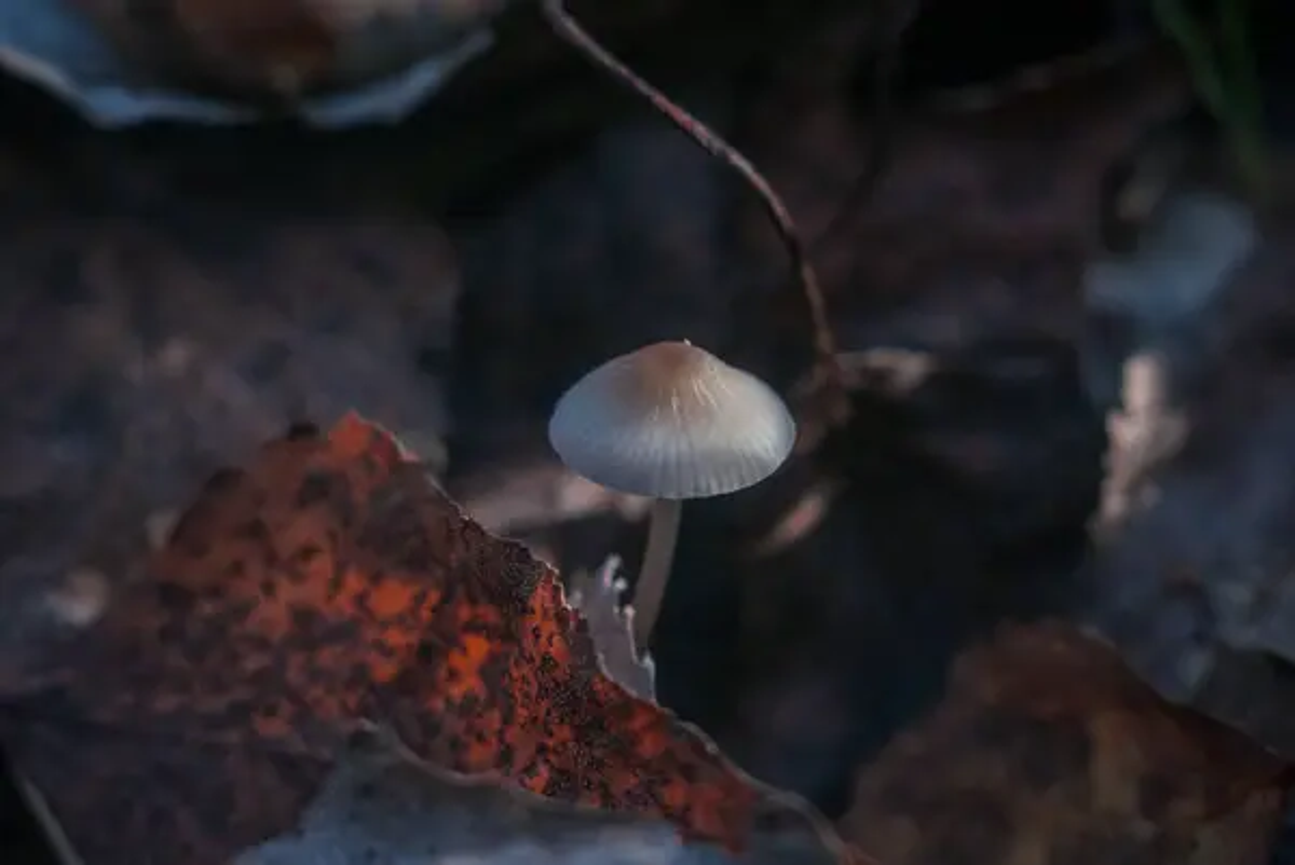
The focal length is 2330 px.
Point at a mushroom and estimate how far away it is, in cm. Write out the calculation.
Position in the image: (670, 441)
Edges: (635, 639), (717, 359)
Apparent span = √((717 - 635)² + (639 - 359)²) = 292 px
Actual span ≈ 1.7 cm
Depth = focal length × actual span / apparent span = 2330 × 1.7 / 292 = 13.6 cm
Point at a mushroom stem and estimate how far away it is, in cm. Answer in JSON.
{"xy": [655, 566], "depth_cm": 14.9}
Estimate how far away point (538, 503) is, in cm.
16.0
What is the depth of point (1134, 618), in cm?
16.3
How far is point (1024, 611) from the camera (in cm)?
16.6
